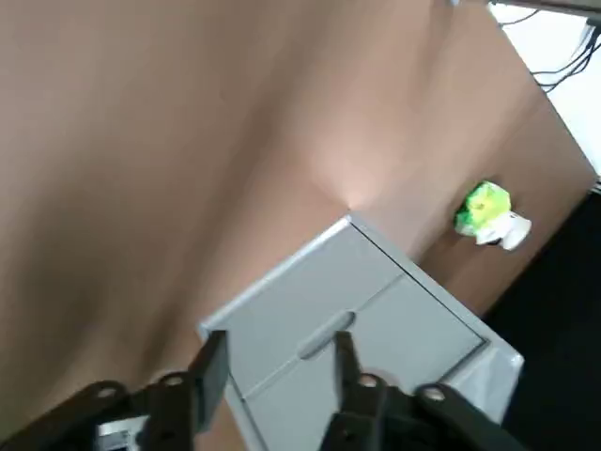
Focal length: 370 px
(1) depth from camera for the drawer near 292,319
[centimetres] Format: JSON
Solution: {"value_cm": 56.5}
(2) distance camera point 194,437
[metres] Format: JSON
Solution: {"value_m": 0.112}
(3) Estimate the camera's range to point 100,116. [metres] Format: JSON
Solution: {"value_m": 0.373}
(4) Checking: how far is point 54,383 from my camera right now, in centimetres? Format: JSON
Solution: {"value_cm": 55.3}
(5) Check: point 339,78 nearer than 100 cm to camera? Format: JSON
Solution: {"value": true}
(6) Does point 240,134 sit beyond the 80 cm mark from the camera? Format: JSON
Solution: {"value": false}
